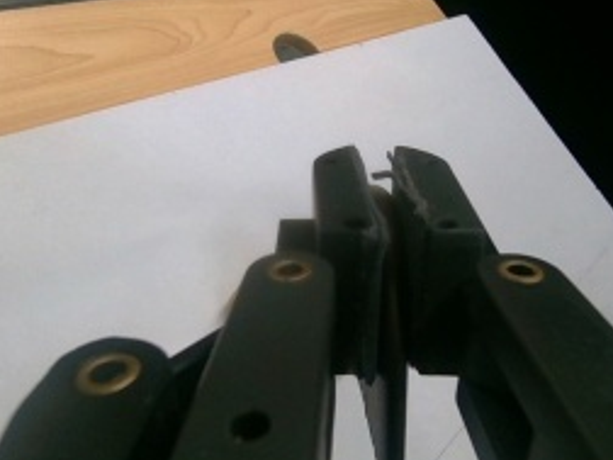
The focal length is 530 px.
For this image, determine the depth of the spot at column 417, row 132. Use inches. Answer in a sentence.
The distance from the camera to the spot at column 417, row 132 is 18.3 inches.

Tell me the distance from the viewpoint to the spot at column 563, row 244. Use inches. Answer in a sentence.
From the look of it, the spot at column 563, row 244 is 19.4 inches from the camera.

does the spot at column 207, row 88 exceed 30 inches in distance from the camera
no

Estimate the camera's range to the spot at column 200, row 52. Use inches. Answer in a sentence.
The camera sees the spot at column 200, row 52 at a depth of 16.4 inches.

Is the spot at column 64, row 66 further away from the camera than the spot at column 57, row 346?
yes

